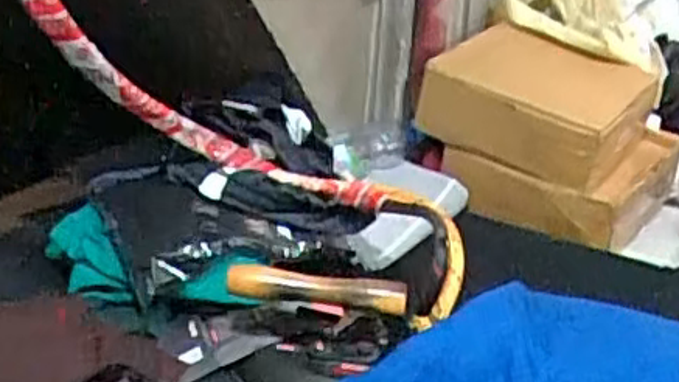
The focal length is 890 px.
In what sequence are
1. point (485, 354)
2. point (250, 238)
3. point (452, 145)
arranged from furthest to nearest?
point (452, 145)
point (250, 238)
point (485, 354)

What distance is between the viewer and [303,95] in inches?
46.34

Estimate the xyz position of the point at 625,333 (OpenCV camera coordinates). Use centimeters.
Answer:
(28.2, 14.0, 87.4)

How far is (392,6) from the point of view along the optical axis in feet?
3.823

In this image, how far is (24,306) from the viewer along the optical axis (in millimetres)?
947

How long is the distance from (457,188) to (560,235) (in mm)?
146

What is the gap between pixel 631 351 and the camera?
85.4 centimetres

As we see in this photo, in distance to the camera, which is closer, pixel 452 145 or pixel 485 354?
pixel 485 354

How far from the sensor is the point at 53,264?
3.237 feet

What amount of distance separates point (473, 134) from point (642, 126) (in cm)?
32.0

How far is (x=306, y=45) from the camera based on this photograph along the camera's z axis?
111.6 cm

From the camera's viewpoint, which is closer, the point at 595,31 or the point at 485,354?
the point at 485,354

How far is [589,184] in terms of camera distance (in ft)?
3.764

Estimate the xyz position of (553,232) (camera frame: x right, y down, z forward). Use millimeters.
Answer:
(279, 53, 1151)

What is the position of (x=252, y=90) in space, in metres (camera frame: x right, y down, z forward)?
(-0.106, -0.123, 1.084)

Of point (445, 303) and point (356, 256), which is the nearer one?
point (445, 303)

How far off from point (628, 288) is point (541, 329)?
0.358 meters

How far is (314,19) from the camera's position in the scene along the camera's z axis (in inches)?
43.14

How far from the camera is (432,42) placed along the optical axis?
1.286 metres

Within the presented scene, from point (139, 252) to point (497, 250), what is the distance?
18.46 inches

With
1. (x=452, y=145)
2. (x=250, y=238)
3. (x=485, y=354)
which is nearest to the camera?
(x=485, y=354)

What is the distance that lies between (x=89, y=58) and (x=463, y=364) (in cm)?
45.8

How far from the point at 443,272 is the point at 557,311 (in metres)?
0.125
